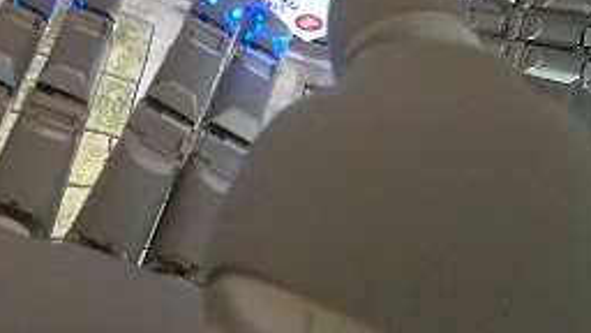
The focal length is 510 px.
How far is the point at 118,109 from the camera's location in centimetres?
59.4

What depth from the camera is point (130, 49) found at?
1.905 ft

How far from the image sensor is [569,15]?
387mm

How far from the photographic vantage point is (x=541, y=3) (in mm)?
393

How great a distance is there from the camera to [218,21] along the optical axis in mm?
138
